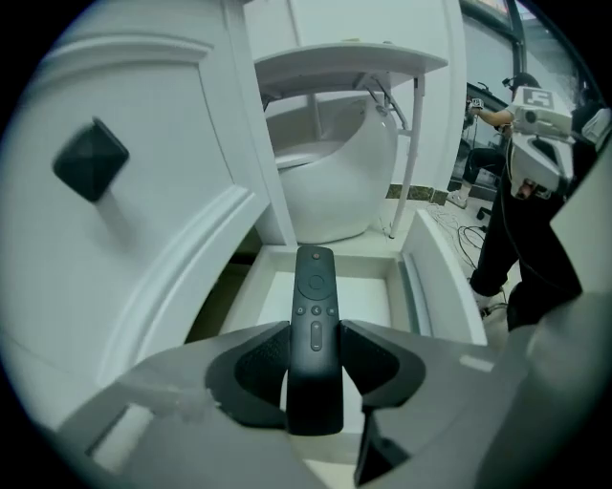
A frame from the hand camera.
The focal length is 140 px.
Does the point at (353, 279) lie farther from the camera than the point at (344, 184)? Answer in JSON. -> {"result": false}
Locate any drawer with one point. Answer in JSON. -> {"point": [421, 286]}
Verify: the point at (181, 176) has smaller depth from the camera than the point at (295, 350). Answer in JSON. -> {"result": true}
